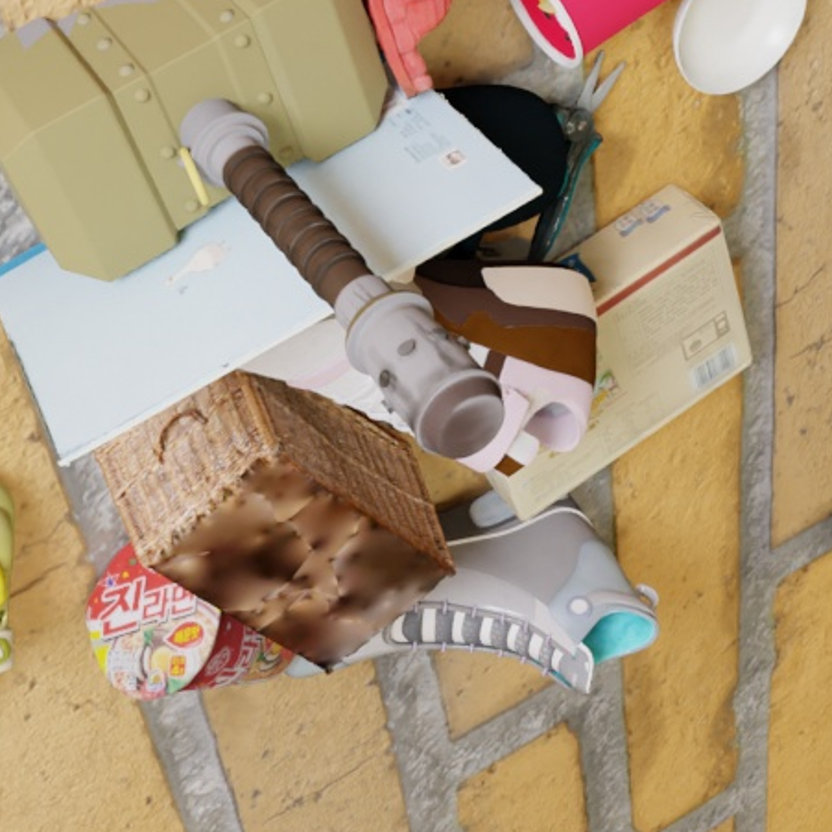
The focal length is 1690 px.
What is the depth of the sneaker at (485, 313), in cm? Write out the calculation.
Edge pixels: (247, 367), (597, 356)
Actual size across the line of sight ≈ 19.7 cm
Apparent size = √((597 - 247)² + (367 - 356)²) = 350 px
Depth = focal length × actual size / apparent size = 1690 × 19.7 / 350 = 95.1 cm
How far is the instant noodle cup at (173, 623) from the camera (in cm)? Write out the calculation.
Edge pixels: (113, 556), (285, 671)
Actual size across the line of sight ≈ 13.0 cm
Apparent size = √((285 - 113)² + (671 - 556)²) = 207 px
Depth = focal length × actual size / apparent size = 1690 × 13.0 / 207 = 106.1 cm
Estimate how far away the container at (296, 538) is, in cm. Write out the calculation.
Edge pixels: (135, 426), (425, 596)
Actual size across the line of sight ≈ 19.8 cm
Apparent size = √((425 - 135)² + (596 - 426)²) = 336 px
Depth = focal length × actual size / apparent size = 1690 × 19.8 / 336 = 99.6 cm
